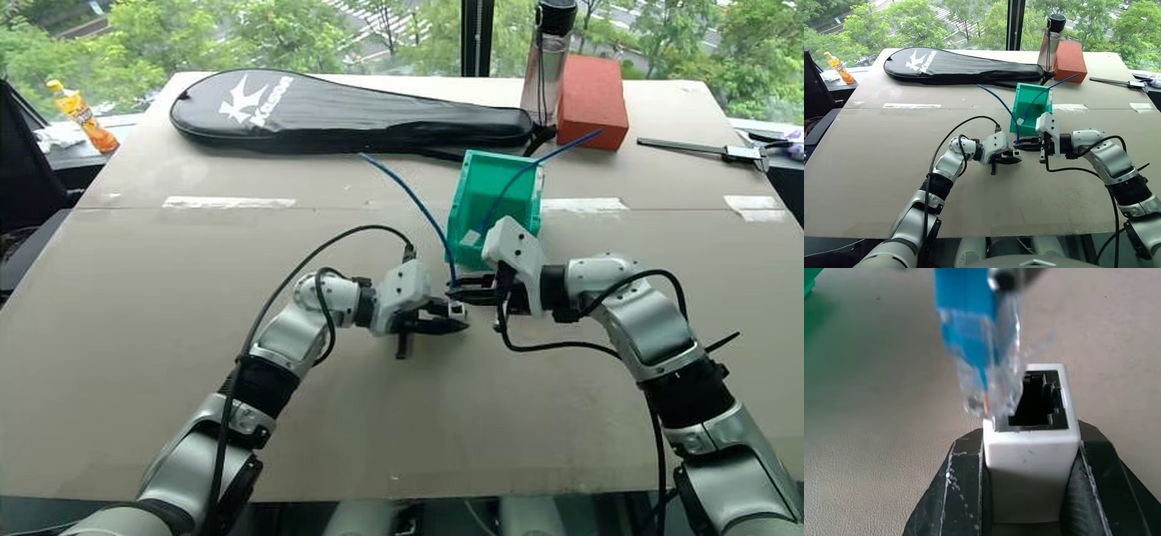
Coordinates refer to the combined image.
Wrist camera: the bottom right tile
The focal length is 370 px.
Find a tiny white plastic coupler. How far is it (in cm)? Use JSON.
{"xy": [1025, 442], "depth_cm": 7.0}
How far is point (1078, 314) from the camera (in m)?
0.14
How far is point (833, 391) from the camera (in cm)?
11.9
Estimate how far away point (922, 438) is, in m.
0.10
